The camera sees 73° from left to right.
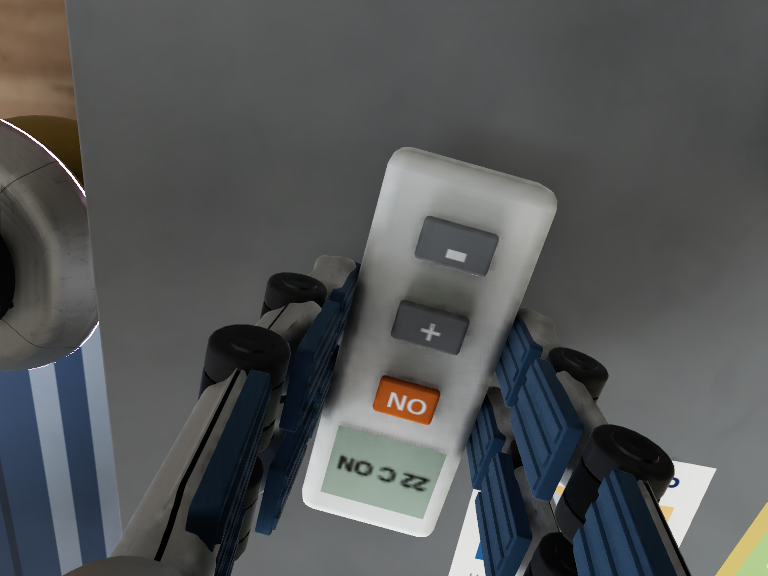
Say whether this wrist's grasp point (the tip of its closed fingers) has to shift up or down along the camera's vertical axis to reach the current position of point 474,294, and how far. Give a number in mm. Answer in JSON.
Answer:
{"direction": "up", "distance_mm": 25}

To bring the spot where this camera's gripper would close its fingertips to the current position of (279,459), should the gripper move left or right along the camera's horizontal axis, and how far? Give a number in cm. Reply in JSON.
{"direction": "left", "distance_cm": 3.0}

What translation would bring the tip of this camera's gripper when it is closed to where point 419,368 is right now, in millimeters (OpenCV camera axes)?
(2, -4, 4)

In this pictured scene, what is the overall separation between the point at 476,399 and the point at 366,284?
0.155ft

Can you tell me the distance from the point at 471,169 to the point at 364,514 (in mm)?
113

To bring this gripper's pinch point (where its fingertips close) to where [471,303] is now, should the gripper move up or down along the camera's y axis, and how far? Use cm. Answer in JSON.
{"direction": "up", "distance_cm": 2.3}

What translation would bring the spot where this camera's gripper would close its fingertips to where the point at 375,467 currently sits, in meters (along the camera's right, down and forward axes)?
(-0.011, 0.029, 0.016)

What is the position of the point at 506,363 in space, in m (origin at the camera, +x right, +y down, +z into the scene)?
(0.034, 0.021, 0.147)

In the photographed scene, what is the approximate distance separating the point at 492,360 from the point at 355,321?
0.133ft

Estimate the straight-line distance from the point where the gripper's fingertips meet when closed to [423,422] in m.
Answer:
0.015

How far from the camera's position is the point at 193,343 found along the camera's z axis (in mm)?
228

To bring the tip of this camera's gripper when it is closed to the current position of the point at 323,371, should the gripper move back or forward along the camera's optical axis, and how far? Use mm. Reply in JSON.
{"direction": "back", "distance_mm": 24}

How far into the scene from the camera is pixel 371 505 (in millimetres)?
168

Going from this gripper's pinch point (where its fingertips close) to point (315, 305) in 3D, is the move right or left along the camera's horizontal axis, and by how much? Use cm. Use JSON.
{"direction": "left", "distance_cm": 2.4}

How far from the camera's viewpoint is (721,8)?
172 mm

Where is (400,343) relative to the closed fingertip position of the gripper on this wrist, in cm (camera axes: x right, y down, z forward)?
(-0.4, -1.1, 0.2)

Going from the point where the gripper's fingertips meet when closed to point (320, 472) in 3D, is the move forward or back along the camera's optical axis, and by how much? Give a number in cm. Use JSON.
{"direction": "forward", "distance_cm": 1.9}

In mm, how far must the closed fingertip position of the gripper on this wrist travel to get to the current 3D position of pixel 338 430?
30

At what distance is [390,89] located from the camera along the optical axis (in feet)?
0.618

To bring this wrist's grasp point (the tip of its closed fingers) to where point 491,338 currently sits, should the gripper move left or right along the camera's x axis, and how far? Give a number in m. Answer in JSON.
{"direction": "right", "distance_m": 0.022}
